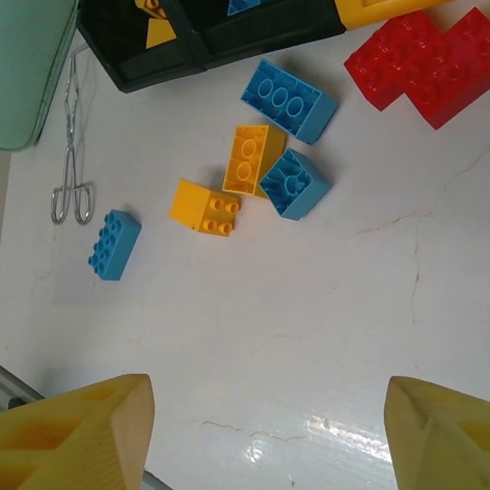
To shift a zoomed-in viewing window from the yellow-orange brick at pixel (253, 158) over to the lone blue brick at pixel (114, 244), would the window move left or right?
Left

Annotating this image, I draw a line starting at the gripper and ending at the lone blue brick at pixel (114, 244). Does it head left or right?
Left

